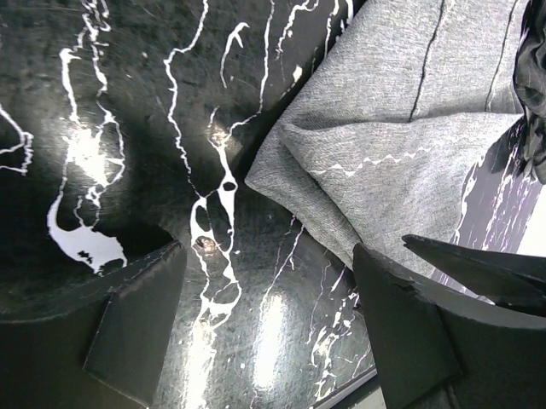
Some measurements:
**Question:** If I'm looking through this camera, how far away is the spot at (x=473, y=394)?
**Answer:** 6.6 cm.

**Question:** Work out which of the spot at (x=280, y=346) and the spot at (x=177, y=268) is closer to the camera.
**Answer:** The spot at (x=177, y=268).

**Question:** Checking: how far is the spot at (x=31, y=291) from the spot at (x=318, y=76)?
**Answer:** 15.3 cm.

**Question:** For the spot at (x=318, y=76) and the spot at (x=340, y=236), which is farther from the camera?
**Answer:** The spot at (x=340, y=236).

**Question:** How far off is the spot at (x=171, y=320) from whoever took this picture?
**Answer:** 13.0 cm.

